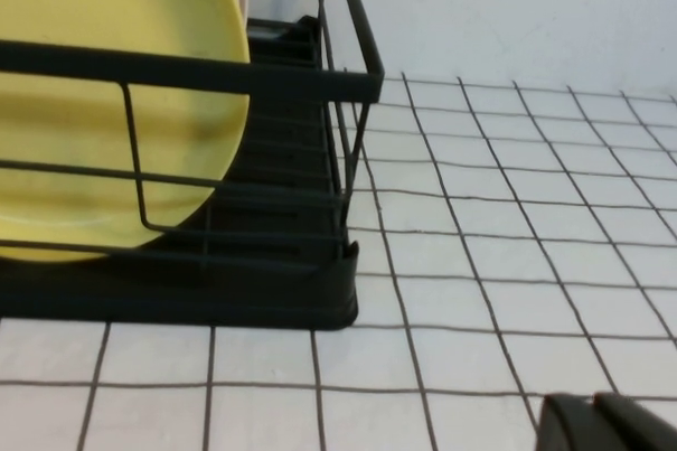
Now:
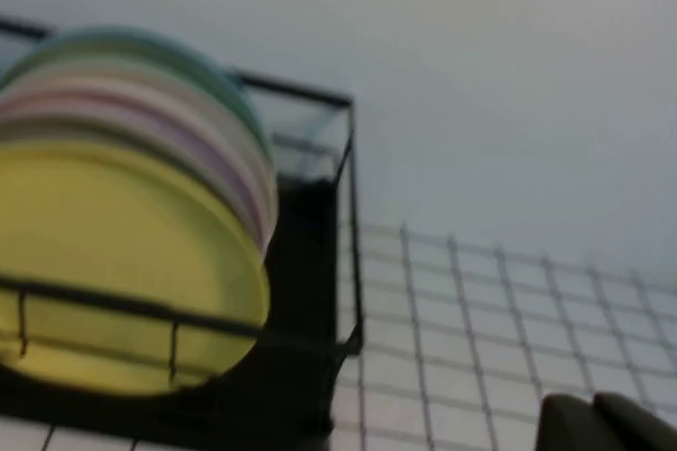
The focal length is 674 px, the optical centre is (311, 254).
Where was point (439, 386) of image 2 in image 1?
[475, 224]
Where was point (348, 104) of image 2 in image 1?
out of view
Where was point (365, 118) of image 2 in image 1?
out of view
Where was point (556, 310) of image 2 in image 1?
[593, 135]
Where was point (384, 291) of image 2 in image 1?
[389, 140]
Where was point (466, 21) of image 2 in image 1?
out of view
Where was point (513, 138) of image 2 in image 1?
out of view
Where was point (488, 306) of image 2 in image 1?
[513, 140]
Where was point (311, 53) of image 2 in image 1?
out of view
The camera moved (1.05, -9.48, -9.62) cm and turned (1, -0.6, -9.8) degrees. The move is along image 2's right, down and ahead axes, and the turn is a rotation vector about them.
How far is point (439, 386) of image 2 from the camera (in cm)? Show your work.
Match in image 1: (475, 224)
Lens distortion: small
Without the rotation = (475, 224) rotated by (-1, 0.6, 9.8) degrees = (484, 265)
Disparity in y = 265 - 386 = -121 px
Pixels from centre = 265 - 254 = 11 px
Depth = (focal length · move down - pixels from centre · move ahead) / disparity = (674 · (-9.48) - 11 · (-9.62)) / (-121) = (-6389.52 - (-105.82)) / (-121) = -6283.7 / (-121) = 51.9 cm
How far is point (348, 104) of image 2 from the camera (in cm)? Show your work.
Match in image 1: out of view, so can't triangulate
Depth ≈ 56.7 cm
